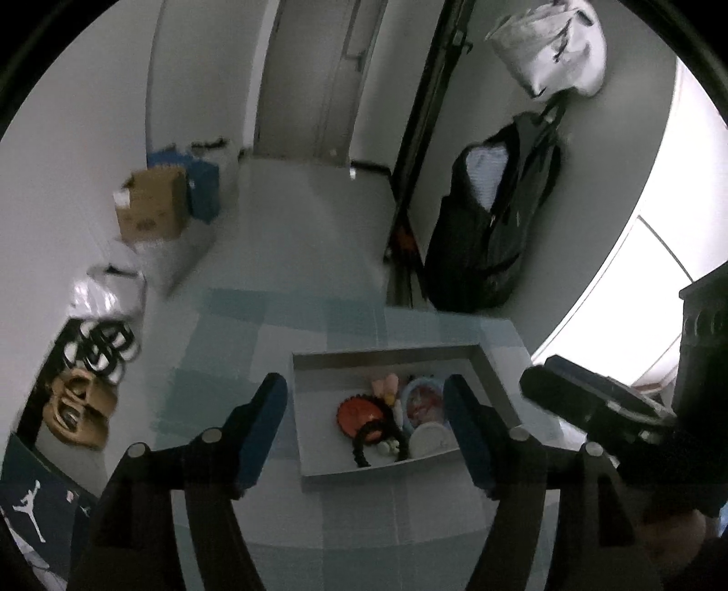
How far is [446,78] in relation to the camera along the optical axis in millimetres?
668

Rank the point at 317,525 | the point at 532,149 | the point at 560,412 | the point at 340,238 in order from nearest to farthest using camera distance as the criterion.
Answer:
1. the point at 560,412
2. the point at 317,525
3. the point at 532,149
4. the point at 340,238

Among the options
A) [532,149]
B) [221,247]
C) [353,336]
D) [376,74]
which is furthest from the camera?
[376,74]

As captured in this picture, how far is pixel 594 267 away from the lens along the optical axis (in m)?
0.338

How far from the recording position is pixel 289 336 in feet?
0.968

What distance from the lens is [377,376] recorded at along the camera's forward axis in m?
0.252

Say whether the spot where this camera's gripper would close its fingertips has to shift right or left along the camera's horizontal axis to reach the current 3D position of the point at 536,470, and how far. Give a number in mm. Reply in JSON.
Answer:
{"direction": "right", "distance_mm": 47}

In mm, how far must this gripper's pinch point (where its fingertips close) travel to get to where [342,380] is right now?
119

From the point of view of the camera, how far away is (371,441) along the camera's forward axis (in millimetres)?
219

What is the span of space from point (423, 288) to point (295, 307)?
0.843 meters

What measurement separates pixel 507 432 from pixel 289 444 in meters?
0.189

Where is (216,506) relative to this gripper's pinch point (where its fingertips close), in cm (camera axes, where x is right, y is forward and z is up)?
(-3.4, -8.4, -1.1)

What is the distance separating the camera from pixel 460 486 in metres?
0.206

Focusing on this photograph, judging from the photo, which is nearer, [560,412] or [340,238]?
[560,412]

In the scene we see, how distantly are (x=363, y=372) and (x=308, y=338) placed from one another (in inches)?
3.37

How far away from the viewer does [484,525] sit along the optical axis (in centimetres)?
17.7

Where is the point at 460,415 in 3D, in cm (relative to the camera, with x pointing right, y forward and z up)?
(3.5, 9.3, -3.8)

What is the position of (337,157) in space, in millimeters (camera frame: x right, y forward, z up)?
(-224, 2148, 1311)

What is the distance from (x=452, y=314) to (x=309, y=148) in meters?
2.269

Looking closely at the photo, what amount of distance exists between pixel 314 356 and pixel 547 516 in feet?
0.948

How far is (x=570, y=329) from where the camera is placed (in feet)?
1.395

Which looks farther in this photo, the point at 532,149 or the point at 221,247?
the point at 221,247

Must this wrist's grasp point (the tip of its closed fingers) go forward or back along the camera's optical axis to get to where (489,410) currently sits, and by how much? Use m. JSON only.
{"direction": "back", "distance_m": 0.045}

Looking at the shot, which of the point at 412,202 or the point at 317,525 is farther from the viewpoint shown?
the point at 412,202

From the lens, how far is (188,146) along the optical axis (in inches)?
44.34

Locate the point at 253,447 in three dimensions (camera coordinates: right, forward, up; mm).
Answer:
(-34, 74, -42)

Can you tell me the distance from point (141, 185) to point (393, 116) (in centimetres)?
193.5
